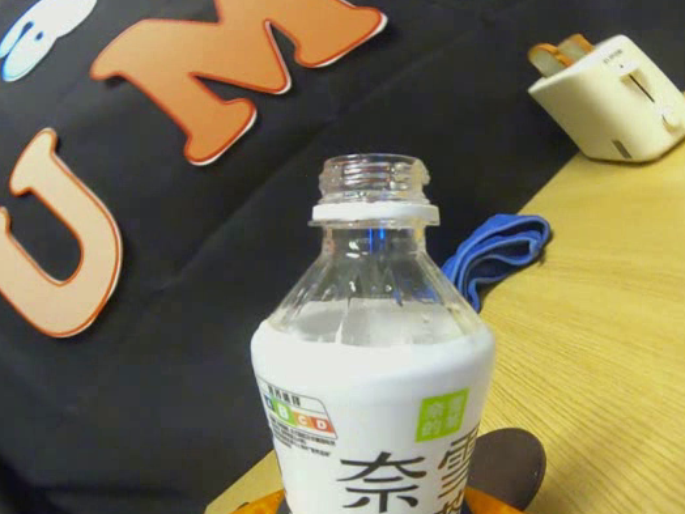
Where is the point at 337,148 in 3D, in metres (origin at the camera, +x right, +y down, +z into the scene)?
(-0.007, -0.163, 0.534)

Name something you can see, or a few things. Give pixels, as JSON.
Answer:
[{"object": "tilted water bottle", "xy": [373, 430]}]

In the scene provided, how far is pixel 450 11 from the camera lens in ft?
1.700

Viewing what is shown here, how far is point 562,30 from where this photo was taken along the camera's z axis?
47.3cm

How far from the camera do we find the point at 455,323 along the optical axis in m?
0.082

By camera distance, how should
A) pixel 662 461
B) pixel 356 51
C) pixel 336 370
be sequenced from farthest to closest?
pixel 356 51, pixel 662 461, pixel 336 370

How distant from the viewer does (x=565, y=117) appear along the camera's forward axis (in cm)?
48.2

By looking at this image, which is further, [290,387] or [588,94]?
[588,94]

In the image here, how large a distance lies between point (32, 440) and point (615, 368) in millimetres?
836

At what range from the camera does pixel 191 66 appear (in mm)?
493

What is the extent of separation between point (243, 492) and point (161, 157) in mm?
546

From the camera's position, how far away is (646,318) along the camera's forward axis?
0.232m

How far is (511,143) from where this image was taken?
0.572m

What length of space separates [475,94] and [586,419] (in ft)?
1.715

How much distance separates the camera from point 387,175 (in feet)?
0.300

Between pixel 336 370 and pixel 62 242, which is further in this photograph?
pixel 62 242

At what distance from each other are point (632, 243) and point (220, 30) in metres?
0.578

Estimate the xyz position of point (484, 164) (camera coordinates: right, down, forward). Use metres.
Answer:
(0.204, -0.161, 0.578)
